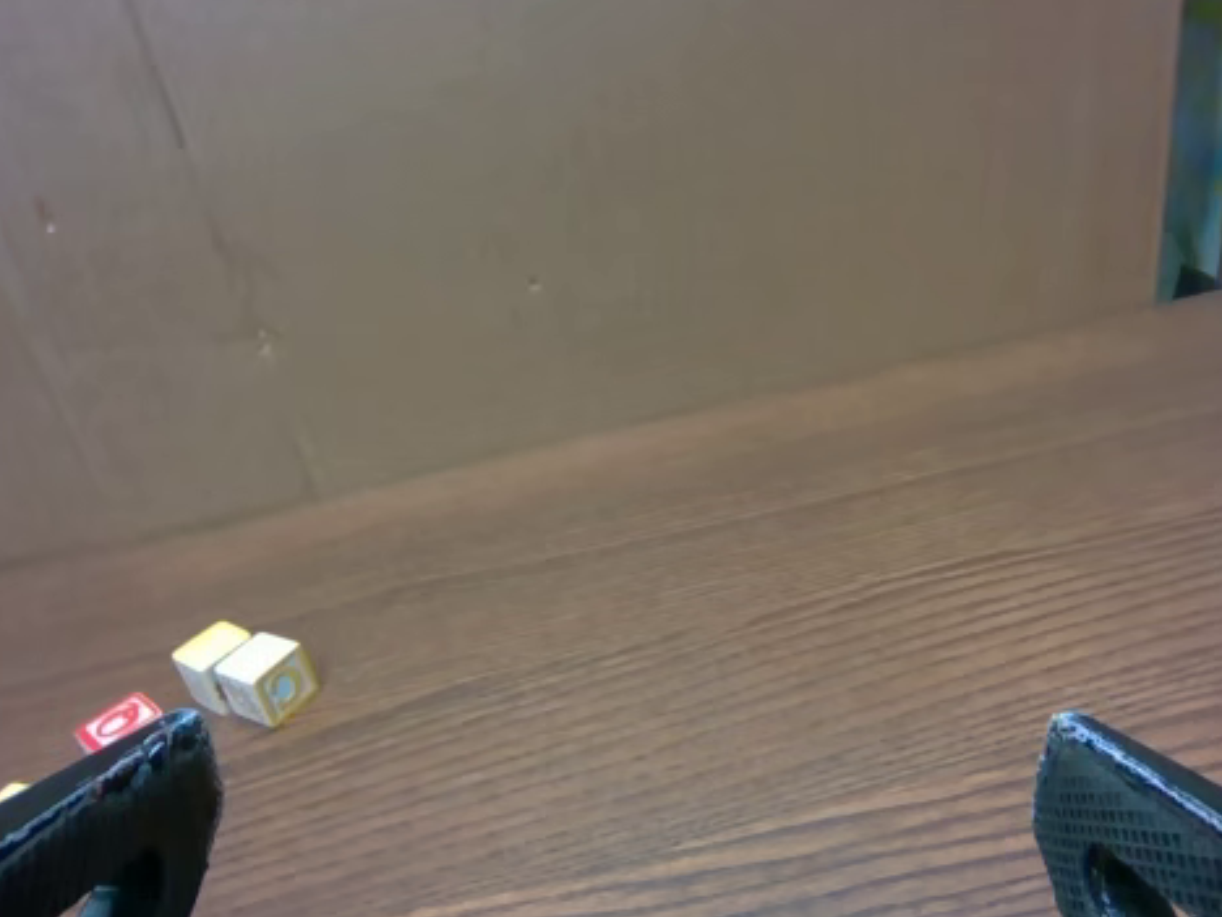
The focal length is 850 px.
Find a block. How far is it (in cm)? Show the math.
Position in the image: (267, 675)
Edges: (230, 706), (304, 653)
Size in pixels = √((304 − 230)² + (706 − 653)²) = 91 px
Actual size ≈ 4.3 cm
Distance from the camera = focal length × actual size ÷ size in pixels = 850 × 4.3 ÷ 91 = 40.2 cm
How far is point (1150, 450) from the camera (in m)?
0.472
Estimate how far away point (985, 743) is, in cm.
31.5
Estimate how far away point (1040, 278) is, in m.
0.642
